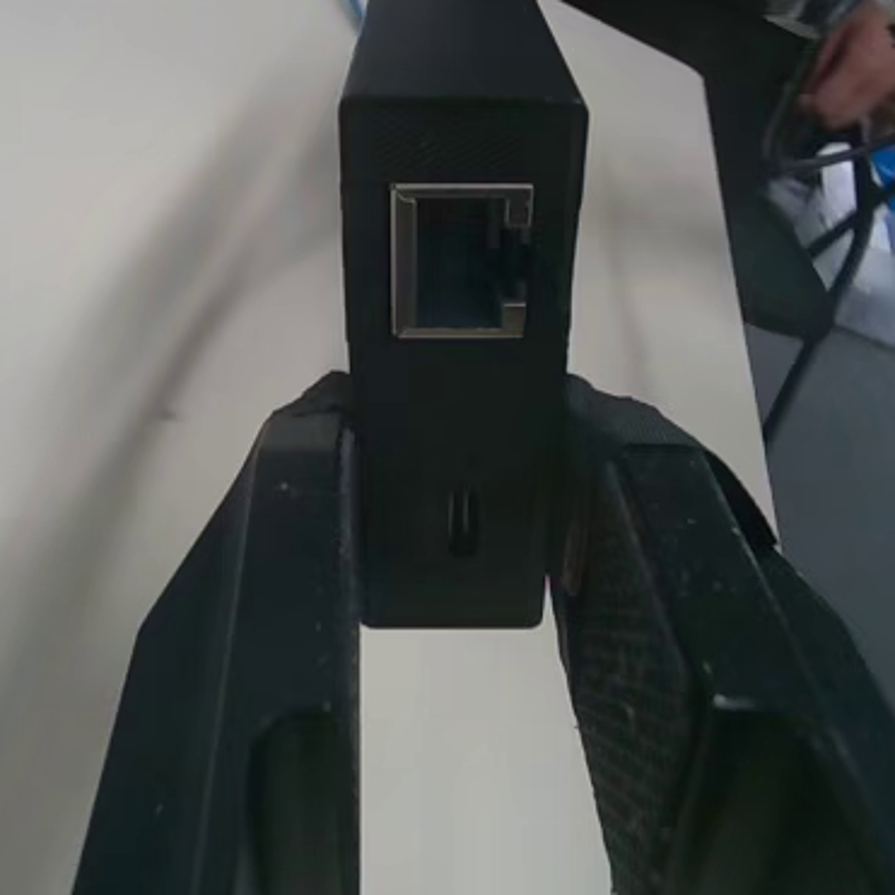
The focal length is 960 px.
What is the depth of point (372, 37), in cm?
9.6
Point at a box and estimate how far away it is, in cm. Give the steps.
Position in the image: (457, 351)
Endpoints: (346, 306), (570, 306)
Apparent span = 570 - 346 = 224 px
Actual span ~ 2.0 cm
Distance = focal length * actual span / apparent span = 960 * 2.0 / 224 = 8.6 cm
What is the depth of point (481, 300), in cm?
8.3
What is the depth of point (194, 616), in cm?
6.6
